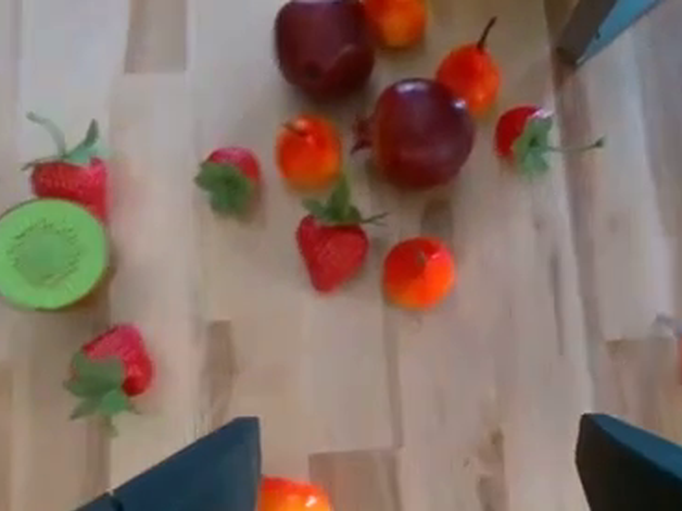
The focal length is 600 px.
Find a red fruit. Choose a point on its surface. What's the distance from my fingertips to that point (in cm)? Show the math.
Where the fingertips would meet: pixel (430, 437), depth ≈ 10.9 cm
Red fruit: pixel (417, 130), depth ≈ 25.5 cm
Ahead = object depth - fingertip depth = 25.5 - 10.9 = 14.6 cm
Right of the fingertips ≈ 0.9 cm
Down from the fingertips ≈ -10.5 cm
Distance = √(ahead² + right² + down²) = √(14.6² + 0.9² + (-10.5)²) = 18.0 cm
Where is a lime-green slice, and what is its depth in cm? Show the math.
Pixel: (47, 247)
Edges: (46, 199), (46, 308)
Size in pixels = 308 - 199 = 109 px
True size ≈ 4.6 cm
Distance from the camera = focal length × true size / size in pixels = 600 × 4.6 / 109 = 25.3 cm
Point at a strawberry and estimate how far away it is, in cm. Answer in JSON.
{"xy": [71, 173], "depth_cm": 25.8}
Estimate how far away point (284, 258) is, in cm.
28.1
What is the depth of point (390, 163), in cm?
26.3
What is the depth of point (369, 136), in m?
0.27
